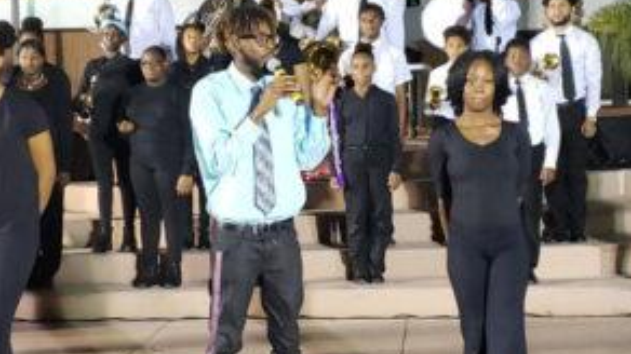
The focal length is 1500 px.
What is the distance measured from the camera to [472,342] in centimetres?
705

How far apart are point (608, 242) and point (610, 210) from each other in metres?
1.02

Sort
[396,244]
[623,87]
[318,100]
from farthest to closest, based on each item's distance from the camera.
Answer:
1. [623,87]
2. [396,244]
3. [318,100]

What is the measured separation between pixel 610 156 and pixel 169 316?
5.71m

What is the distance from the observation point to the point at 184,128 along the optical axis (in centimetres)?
1134

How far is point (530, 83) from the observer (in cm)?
1100

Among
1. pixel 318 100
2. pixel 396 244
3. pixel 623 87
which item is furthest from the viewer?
pixel 623 87

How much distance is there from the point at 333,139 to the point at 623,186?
12.4 feet

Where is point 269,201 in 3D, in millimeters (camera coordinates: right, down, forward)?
(-194, 103, 6239)

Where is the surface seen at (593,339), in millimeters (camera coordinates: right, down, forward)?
(1860, 1095, 10144)

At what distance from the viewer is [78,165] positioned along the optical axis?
1455cm

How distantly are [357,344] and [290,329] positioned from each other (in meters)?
3.79

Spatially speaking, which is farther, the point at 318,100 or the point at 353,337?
the point at 353,337

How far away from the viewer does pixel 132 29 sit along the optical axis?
1265 cm

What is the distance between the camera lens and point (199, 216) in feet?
40.3

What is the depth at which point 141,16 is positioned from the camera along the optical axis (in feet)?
41.6

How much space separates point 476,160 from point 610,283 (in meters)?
4.66

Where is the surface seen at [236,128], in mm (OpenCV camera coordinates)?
(-326, -201, 6201)

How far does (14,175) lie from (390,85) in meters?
5.76

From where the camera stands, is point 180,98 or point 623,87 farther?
point 623,87

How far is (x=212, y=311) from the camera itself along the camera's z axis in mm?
6356

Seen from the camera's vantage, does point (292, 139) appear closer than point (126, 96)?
Yes

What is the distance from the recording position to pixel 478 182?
6974 mm
